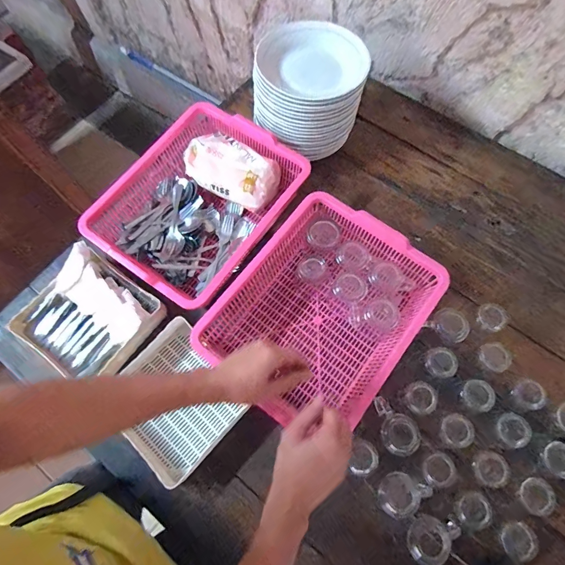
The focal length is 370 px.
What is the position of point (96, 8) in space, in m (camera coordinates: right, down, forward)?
(-0.829, -1.220, 1.628)

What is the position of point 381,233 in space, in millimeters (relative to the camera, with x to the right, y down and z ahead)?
(184, -92, 682)

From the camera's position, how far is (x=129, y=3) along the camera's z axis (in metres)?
1.45

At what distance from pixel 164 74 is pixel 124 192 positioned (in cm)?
120.3

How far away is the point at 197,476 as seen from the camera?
64.7cm

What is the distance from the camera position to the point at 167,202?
796mm

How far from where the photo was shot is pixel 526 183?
900 millimetres

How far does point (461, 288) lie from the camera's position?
30.57 inches

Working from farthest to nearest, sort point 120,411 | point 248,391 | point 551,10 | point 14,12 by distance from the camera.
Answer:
point 14,12
point 551,10
point 248,391
point 120,411

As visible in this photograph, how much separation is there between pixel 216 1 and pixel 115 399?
1305mm

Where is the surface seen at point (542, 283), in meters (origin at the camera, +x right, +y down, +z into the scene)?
(0.524, 0.001, 0.741)

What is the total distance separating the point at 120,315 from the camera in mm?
693

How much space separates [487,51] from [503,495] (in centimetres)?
86.4

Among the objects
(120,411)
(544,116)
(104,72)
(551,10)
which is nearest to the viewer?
(120,411)

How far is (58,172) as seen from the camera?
1.79 metres

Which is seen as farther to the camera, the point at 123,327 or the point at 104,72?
the point at 104,72

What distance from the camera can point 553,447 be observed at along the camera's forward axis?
22.73 inches

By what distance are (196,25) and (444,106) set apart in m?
0.98

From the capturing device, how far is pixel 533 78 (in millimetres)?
767

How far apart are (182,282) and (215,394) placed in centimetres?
33.4

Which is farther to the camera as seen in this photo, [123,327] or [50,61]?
[50,61]

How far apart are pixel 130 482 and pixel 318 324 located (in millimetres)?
461

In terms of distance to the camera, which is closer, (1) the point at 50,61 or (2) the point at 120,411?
(2) the point at 120,411
